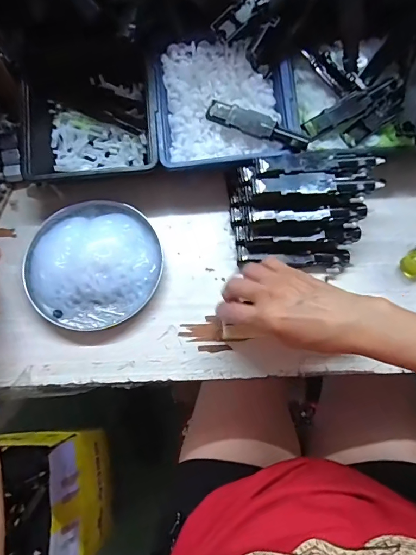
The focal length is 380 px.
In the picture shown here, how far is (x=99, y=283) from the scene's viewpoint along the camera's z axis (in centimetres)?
39.1

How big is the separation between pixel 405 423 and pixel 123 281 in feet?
1.394

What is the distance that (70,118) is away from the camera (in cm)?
44.7

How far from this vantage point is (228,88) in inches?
16.68

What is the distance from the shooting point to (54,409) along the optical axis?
36.10 inches

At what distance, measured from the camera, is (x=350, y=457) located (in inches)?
19.27

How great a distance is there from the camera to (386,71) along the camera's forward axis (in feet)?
1.394

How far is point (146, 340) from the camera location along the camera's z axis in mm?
394

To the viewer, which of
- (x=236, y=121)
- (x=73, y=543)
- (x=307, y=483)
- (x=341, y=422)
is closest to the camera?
(x=307, y=483)

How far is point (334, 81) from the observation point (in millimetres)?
427

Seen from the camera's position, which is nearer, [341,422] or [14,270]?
[14,270]

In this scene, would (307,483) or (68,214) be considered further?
(68,214)

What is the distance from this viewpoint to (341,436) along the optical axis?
0.551 metres

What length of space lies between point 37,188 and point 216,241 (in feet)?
0.730

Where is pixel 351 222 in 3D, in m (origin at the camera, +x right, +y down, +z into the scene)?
(0.145, -0.056, 0.381)

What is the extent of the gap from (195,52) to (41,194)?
24.2cm

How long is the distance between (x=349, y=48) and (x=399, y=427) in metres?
0.483

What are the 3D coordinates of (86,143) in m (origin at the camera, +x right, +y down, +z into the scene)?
(-0.147, -0.162, 0.454)

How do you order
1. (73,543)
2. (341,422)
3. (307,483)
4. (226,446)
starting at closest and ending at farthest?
(307,483), (226,446), (341,422), (73,543)

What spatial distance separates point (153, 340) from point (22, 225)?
0.206m

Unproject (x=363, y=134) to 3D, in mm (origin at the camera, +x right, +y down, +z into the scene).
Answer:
(172, -157, 415)

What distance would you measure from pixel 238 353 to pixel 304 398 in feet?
0.817

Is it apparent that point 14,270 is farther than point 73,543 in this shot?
No
